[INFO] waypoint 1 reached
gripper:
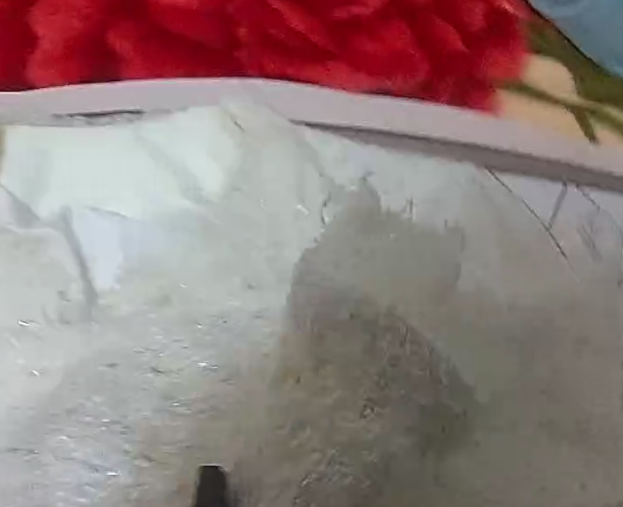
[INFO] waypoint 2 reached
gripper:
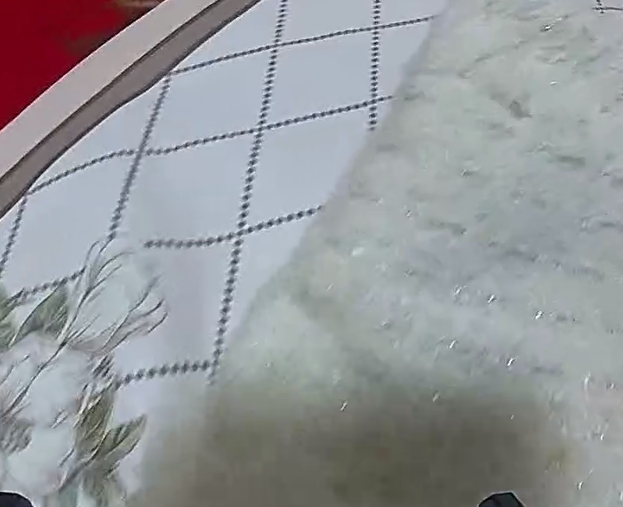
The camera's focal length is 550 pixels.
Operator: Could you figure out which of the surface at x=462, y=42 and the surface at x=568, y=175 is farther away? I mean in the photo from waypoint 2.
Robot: The surface at x=462, y=42.
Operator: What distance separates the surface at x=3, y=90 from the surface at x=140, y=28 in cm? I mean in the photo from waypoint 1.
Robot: Approx. 9.7 centimetres.
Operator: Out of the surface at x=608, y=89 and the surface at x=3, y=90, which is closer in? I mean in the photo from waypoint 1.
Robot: The surface at x=3, y=90.
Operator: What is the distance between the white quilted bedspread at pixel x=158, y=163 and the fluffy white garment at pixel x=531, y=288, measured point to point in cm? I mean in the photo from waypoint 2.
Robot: Approx. 16.0 centimetres.
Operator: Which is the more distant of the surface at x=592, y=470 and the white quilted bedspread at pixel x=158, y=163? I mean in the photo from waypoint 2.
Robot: The white quilted bedspread at pixel x=158, y=163.
